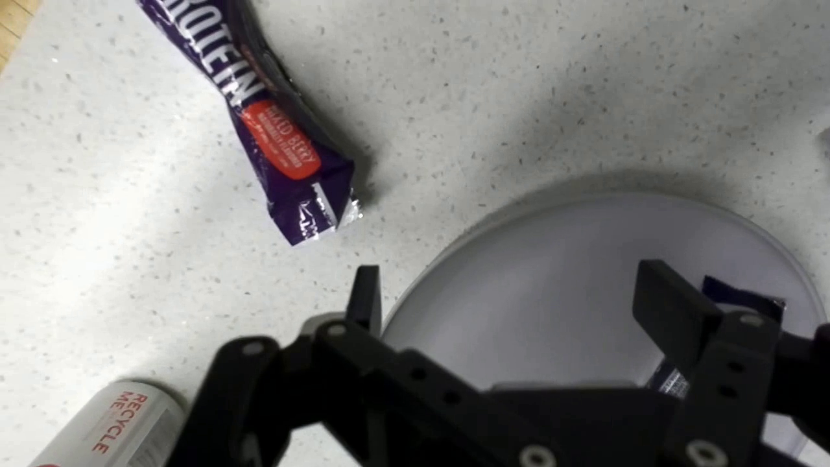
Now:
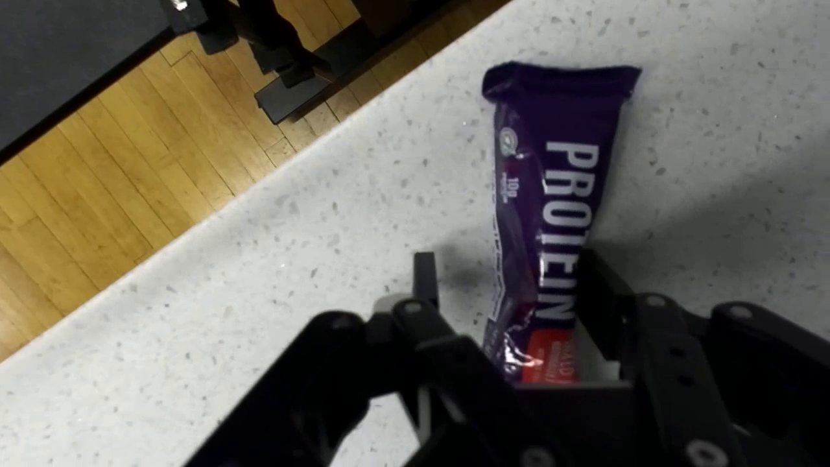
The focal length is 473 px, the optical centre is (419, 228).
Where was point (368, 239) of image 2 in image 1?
[107, 97]
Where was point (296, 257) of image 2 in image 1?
[60, 128]
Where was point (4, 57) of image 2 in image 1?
out of view
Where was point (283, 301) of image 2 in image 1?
[67, 168]
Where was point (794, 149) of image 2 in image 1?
out of view
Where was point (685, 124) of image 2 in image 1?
out of view
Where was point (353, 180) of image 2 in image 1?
[73, 50]
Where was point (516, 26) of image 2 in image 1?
out of view
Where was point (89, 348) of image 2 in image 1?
out of view
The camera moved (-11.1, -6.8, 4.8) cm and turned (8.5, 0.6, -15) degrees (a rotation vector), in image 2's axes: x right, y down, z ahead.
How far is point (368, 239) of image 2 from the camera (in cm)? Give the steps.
In image 1: (107, 97)
Lens distortion: small
Without the rotation = (107, 97) rotated by (-8.5, -0.6, 15) degrees = (147, 95)
Disparity in x = 147 - 368 = -221 px
Pixels from centre = 147 - 419 = -272 px
Depth = (focal length * move right - pixels from centre * move ahead) / disparity = (473 * (-11.1) - (-272) * 4.8) / (-221) = (-5250.3 - (-1305.6)) / (-221) = -3944.7 / (-221) = 17.8 cm
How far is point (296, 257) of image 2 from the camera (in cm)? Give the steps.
In image 1: (60, 128)
Lens distortion: small
Without the rotation = (60, 128) rotated by (-8.5, -0.6, 15) degrees = (93, 111)
Disparity in x = 93 - 296 = -203 px
Pixels from centre = 93 - 419 = -326 px
Depth = (focal length * move right - pixels from centre * move ahead) / disparity = (473 * (-11.1) - (-326) * 4.8) / (-203) = (-5250.3 - (-1564.8)) / (-203) = -3685.5 / (-203) = 18.2 cm
